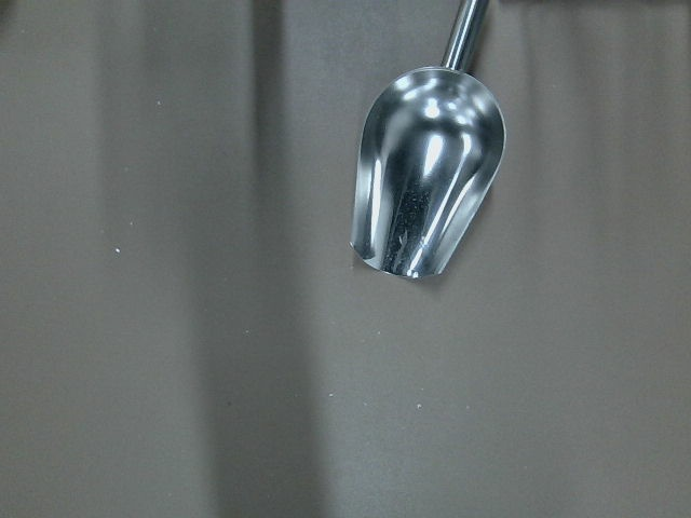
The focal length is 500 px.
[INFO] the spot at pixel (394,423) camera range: 38.3 cm
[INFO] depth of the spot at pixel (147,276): 38.8 cm
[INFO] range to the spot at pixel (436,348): 38.0 cm
